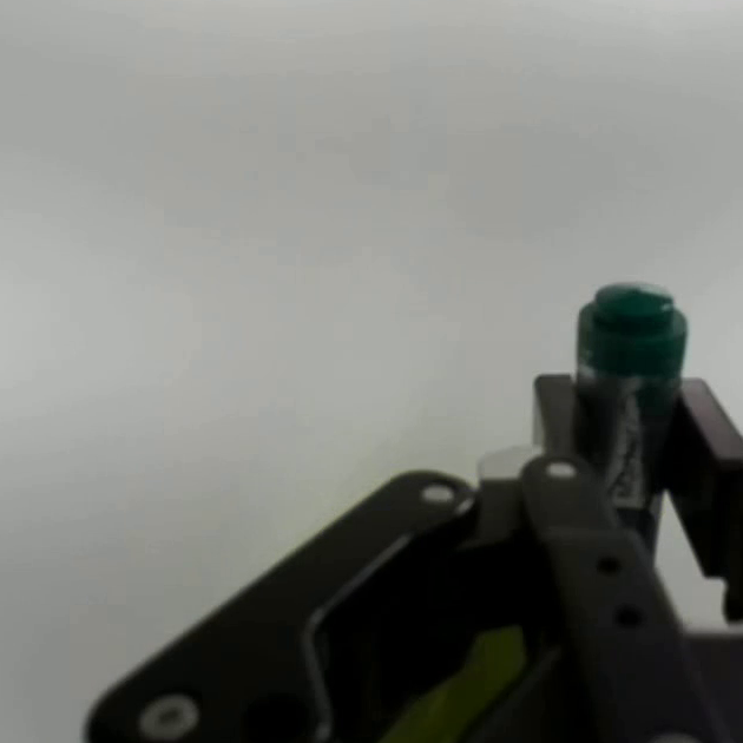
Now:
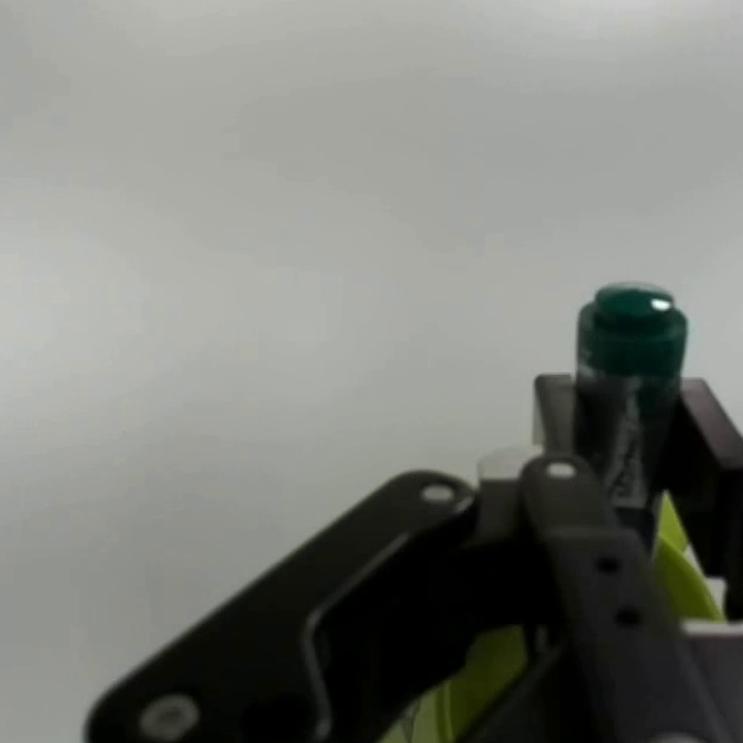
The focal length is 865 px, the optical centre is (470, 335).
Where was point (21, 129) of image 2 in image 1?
[8, 92]
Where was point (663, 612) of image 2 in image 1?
on the gripper
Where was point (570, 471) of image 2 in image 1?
on the gripper
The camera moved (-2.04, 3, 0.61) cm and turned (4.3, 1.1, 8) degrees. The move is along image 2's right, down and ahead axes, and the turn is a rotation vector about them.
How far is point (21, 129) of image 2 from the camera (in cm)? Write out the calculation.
Match in image 1: (8, 92)
Lens distortion: small
Corrected for the turn = (8, 92) rotated by (-4.3, -1.1, -8) degrees = (-31, 225)
Shift in y = 225 − 129 = 96 px
Pixels from centre = 225 − 335 = -110 px
Depth = (focal length × move down − pixels from centre × move ahead) / shift = (865 × 3 − (-110) × 0.61) / 96 = (2595 − (-67.1)) / 96 = 2662.1 / 96 = 27.7 cm
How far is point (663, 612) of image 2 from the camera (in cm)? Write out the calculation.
Match in image 1: it moves with the camera, so can't triangulate
Depth by eye ≈ 9.1 cm
